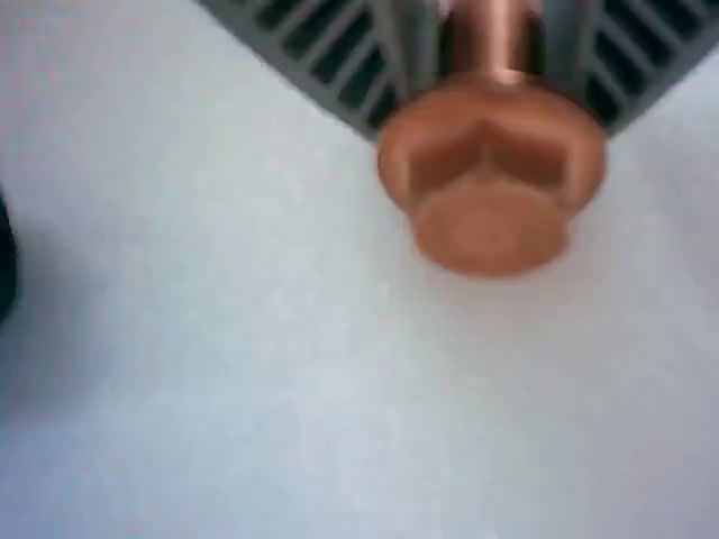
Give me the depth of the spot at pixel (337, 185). The spot at pixel (337, 185) sits about 11.1 centimetres away.
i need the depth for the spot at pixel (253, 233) Its depth is about 11.3 centimetres.
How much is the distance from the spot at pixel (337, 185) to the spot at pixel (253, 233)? 2.1 centimetres
